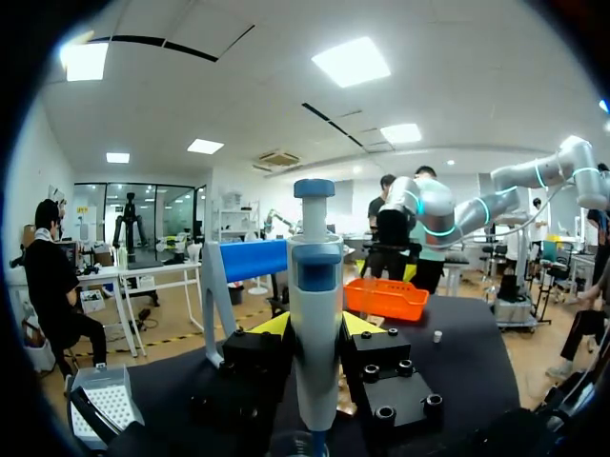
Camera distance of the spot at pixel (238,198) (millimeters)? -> About 4706 millimeters from the camera.
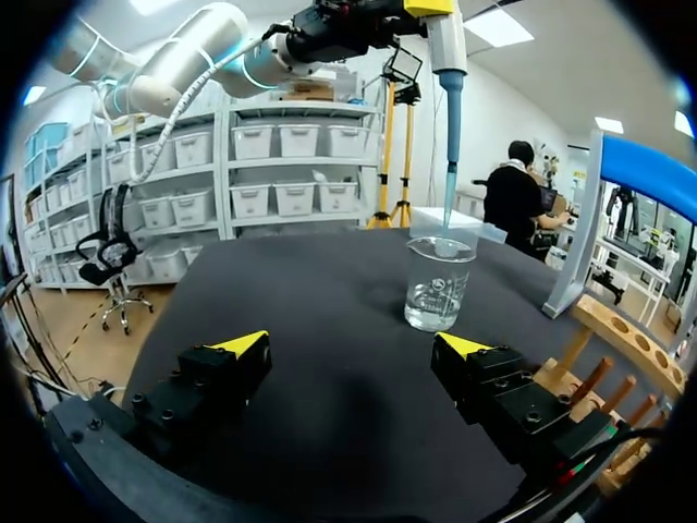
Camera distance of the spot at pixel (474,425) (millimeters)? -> About 111 millimeters from the camera.
